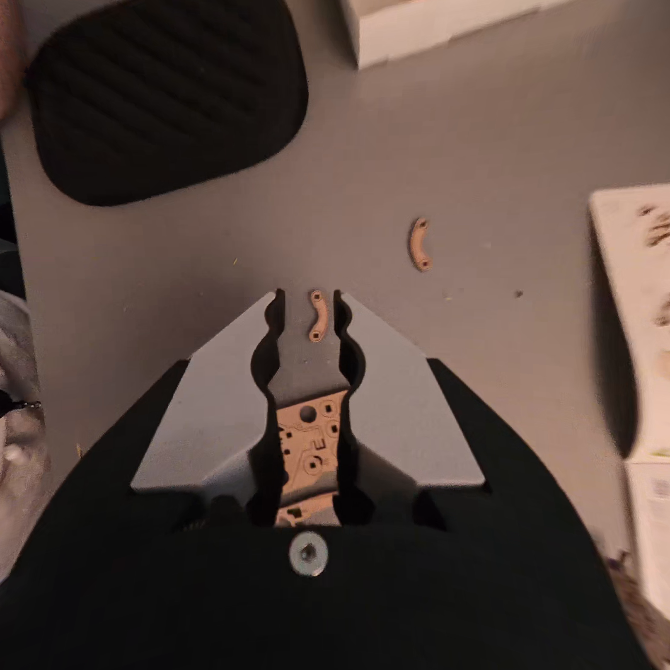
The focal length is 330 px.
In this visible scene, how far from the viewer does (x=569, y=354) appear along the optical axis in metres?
0.20

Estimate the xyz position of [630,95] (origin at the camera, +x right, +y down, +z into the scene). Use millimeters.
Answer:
(165, -137, 195)

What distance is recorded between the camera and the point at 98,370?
21.2 centimetres

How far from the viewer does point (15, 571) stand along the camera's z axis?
0.05m

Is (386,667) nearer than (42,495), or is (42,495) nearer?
(386,667)

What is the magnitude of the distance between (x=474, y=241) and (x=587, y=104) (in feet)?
0.33

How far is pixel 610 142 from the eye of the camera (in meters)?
0.20

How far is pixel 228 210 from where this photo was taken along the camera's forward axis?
20.9cm

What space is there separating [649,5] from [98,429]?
0.42 m

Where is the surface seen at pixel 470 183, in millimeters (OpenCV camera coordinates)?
(78, -91, 200)

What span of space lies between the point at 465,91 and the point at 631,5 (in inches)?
3.99

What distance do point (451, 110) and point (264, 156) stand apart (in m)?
0.12

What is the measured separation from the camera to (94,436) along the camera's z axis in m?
0.21

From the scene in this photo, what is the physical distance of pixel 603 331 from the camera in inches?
7.65

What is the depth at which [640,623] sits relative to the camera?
0.15 meters

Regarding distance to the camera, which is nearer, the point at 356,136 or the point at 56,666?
the point at 56,666

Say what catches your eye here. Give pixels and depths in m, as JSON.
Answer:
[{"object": "small curved tan wooden link", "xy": [322, 315], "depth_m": 0.202}, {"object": "grey table", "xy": [433, 130], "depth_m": 0.202}]
